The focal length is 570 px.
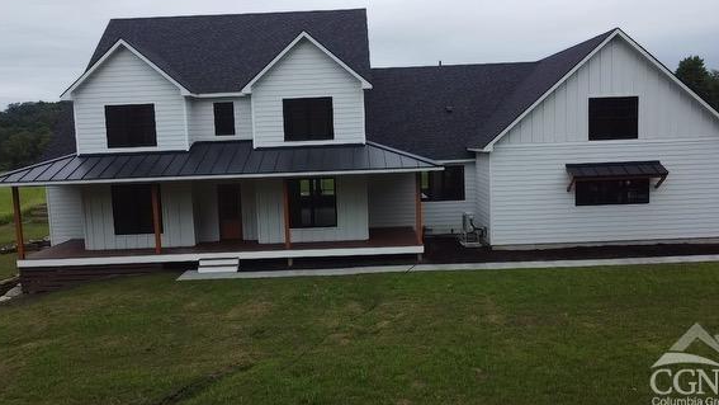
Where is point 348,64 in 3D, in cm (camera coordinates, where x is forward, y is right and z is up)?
(2080, -41, 500)

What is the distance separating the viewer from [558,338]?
10.6 meters

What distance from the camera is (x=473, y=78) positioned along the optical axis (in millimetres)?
24275

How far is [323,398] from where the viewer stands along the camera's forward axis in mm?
8389

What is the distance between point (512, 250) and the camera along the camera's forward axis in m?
18.7

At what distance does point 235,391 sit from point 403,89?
17512 millimetres

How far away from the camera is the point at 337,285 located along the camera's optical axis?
15.3 meters

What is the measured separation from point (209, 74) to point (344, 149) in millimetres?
5880

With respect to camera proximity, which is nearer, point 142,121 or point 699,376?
point 699,376

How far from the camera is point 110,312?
1374cm

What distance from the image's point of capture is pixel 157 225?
1781 cm

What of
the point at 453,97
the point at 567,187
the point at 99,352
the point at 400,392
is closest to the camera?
the point at 400,392

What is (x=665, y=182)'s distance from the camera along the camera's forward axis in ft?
60.3

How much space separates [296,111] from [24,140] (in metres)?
67.2

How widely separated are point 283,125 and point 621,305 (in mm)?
11569

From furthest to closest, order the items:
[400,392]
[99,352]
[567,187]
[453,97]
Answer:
[453,97] > [567,187] > [99,352] > [400,392]

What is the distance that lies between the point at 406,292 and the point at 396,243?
4.19 meters

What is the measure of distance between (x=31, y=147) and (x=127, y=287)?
6566 centimetres

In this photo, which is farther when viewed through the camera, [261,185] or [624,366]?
[261,185]

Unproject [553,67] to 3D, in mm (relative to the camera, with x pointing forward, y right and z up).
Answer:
(20729, 6970, 4830)

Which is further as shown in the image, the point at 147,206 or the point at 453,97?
the point at 453,97

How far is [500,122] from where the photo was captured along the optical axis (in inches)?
791

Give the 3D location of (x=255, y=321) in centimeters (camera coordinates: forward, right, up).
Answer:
(1254, -228, -262)
